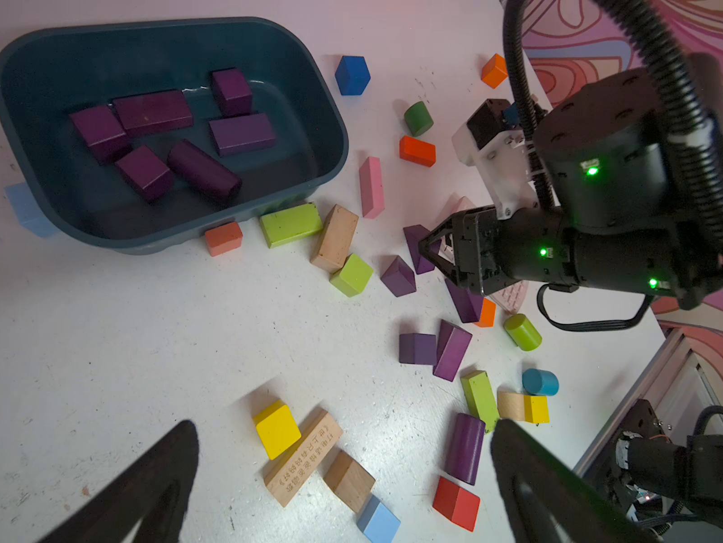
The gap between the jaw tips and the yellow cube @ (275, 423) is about 17.8 cm.
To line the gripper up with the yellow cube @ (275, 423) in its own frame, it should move 5.7 cm left and 13.2 cm down.
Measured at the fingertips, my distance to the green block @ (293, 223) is 23.9 cm.
